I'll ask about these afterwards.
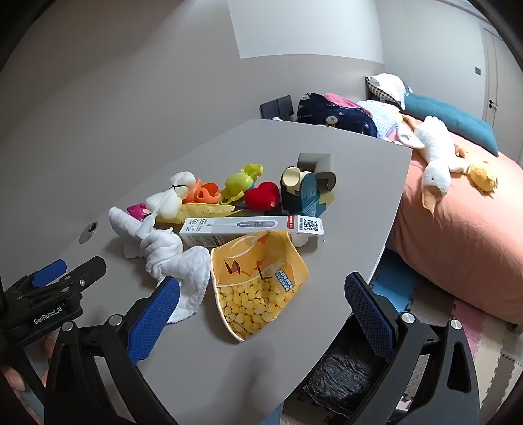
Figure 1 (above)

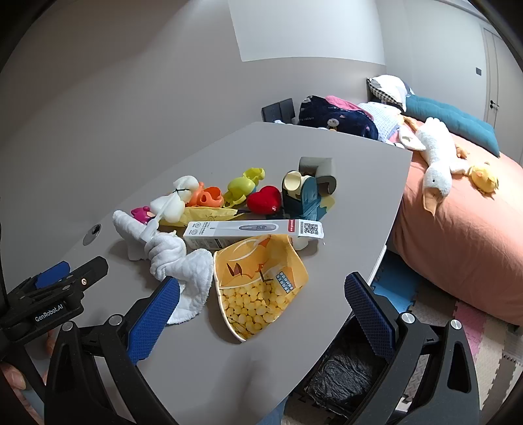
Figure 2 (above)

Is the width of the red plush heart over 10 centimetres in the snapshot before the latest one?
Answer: No.
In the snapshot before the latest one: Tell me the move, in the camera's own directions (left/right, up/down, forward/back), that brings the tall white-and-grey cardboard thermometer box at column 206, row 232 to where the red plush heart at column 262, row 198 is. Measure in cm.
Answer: Right 6.4 centimetres, up 4.1 centimetres and forward 3.4 centimetres.
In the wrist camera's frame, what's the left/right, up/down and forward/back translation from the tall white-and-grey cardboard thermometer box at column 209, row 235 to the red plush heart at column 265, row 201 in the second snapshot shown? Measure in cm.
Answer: Right 6.6 centimetres, up 4.2 centimetres and forward 3.3 centimetres.
